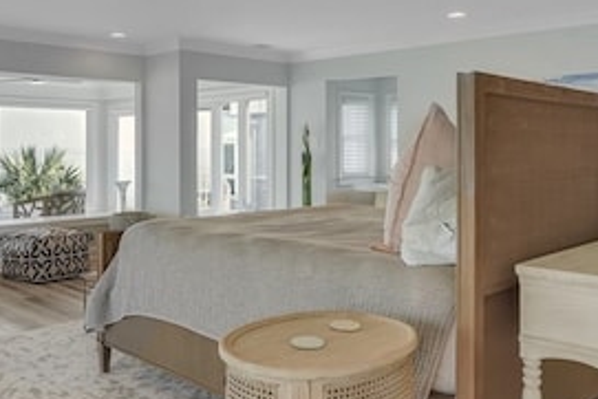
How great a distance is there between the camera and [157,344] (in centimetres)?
302

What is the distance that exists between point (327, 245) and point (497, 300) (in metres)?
0.74

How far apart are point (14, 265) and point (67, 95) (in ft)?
13.9

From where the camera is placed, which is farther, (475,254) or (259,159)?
(259,159)

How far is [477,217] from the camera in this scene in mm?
1856

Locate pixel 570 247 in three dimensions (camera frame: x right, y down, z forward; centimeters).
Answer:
(97, 17, 237)

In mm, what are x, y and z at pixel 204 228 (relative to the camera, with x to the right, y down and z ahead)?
(-489, 136, 3124)

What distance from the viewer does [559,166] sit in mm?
2295

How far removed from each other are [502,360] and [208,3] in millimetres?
3678

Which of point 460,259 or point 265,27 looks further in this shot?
point 265,27

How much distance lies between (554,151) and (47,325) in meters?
3.46

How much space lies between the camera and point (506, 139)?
6.45 feet

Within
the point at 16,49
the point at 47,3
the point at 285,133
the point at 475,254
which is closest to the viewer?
the point at 475,254

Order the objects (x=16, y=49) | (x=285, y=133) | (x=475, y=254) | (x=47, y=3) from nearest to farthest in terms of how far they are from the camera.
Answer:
(x=475, y=254)
(x=47, y=3)
(x=16, y=49)
(x=285, y=133)

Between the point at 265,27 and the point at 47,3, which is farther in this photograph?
the point at 265,27

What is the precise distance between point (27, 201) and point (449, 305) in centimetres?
688

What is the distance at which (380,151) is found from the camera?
8431 mm

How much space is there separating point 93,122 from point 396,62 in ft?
17.2

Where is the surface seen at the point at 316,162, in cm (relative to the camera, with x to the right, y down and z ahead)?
(19, -48, 765)

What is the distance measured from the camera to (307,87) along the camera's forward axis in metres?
7.62

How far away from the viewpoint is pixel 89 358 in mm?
3566

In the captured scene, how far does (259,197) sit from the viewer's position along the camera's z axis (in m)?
8.56

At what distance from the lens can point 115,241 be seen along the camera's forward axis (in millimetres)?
3509
